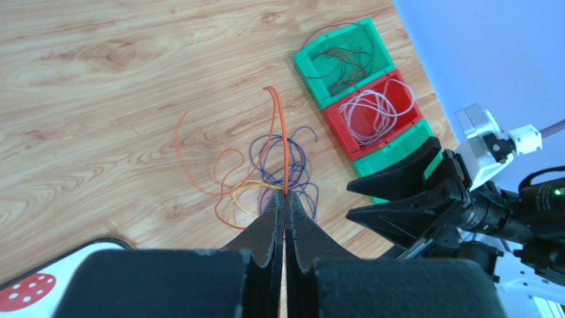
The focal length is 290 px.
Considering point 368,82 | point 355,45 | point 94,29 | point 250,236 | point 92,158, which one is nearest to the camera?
point 250,236

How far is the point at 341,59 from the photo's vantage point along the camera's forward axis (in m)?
0.642

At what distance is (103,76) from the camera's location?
0.460 m

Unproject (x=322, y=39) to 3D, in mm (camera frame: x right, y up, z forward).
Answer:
(68, 233, 546)

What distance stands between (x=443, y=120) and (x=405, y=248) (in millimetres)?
535

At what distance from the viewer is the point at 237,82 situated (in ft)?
1.790

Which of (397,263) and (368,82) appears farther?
(368,82)

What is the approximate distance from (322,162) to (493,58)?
0.483 m

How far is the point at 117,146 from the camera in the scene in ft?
1.484

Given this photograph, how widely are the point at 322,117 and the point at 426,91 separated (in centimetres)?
32.8

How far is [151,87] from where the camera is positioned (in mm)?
485

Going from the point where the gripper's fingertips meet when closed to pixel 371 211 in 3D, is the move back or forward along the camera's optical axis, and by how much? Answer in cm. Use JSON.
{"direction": "forward", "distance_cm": 17.7}

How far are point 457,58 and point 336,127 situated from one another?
418 millimetres

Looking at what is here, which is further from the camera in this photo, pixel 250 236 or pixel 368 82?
pixel 368 82

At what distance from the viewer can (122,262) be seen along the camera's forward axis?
0.032 m

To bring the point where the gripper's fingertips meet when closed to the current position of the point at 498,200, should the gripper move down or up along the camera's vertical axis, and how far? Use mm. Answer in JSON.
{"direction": "down", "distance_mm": 22}

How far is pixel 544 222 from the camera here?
27.1 centimetres

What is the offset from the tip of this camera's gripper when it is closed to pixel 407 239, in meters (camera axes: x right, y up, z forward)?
(0.142, -0.071, 0.184)

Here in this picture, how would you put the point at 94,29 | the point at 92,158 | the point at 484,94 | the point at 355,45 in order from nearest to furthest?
the point at 92,158 → the point at 94,29 → the point at 355,45 → the point at 484,94

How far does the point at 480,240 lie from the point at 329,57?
47.4cm

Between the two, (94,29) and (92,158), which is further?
(94,29)

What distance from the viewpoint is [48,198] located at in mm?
409

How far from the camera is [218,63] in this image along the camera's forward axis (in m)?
0.538

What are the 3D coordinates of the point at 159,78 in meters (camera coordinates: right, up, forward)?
(-0.219, 0.144, 0.493)

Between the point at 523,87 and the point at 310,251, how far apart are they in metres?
0.796

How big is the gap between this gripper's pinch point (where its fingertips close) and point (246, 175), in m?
0.382

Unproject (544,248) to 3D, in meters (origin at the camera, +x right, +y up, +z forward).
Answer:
(0.280, -0.094, 0.308)
